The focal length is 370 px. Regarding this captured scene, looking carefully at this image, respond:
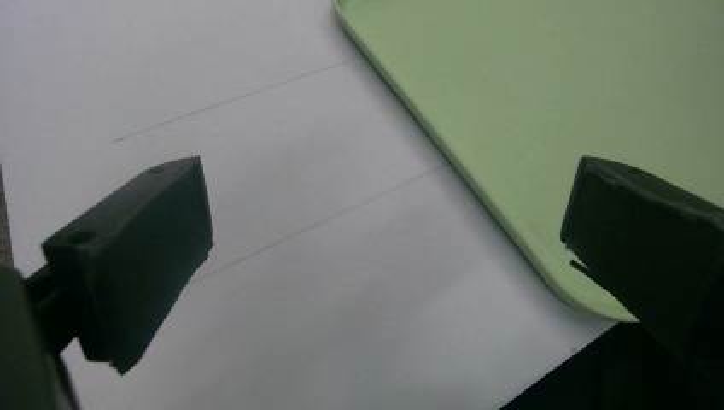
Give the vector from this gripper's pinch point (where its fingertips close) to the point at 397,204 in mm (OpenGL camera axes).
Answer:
(13, -4, -87)

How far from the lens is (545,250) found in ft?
0.61

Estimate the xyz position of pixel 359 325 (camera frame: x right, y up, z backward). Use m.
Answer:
(-0.001, -0.054, -0.166)

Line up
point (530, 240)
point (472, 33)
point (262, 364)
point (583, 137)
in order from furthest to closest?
point (472, 33) → point (583, 137) → point (530, 240) → point (262, 364)

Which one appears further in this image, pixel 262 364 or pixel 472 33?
pixel 472 33

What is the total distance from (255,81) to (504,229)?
16.8 cm

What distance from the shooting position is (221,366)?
15.5 cm

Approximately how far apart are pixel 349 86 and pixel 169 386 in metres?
0.18

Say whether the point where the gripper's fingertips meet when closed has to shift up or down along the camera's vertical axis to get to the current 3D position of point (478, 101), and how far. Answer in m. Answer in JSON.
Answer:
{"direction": "up", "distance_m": 0.059}

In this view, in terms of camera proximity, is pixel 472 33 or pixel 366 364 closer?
pixel 366 364

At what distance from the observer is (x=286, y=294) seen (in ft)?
0.56

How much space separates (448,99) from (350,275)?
0.12 meters

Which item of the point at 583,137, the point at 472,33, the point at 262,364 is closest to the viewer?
the point at 262,364

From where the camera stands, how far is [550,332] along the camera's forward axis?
17.0cm

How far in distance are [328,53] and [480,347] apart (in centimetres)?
19.4

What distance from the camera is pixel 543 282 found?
18.1 centimetres

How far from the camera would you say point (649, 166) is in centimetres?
21.0

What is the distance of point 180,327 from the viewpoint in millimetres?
160

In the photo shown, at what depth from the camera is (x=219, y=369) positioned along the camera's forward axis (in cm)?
15.4

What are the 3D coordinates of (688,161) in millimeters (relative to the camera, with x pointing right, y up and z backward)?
(188, 25, -212)

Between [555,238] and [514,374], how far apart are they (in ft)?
0.24

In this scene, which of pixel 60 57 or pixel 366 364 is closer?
pixel 366 364

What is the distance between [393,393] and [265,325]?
62 millimetres

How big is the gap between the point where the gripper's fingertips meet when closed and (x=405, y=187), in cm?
9.5

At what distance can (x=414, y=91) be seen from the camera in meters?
0.23

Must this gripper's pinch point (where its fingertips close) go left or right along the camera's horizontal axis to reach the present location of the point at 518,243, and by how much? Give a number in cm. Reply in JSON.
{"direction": "right", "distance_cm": 7.3}

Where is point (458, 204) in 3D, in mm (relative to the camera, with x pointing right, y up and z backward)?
(51, 1, -198)
